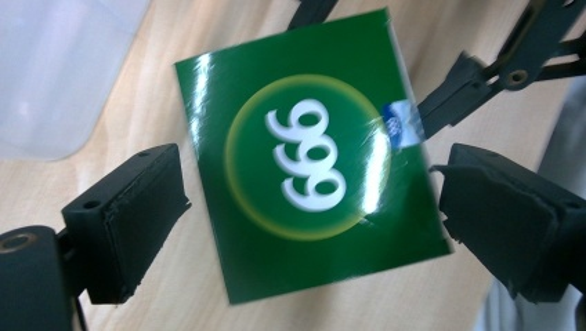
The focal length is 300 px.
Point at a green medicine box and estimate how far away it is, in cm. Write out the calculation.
Location: (304, 117)
Opposite edges: (282, 34), (340, 278)
Size in the image = √((340 - 282)² + (278 - 34)²) = 251 px
True size ≈ 8.3 cm
Distance from the camera = focal length · true size / size in the image = 300 · 8.3 / 251 = 9.9 cm
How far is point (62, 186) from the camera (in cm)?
18.1
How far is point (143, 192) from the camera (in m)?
0.07
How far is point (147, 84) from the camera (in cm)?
18.1
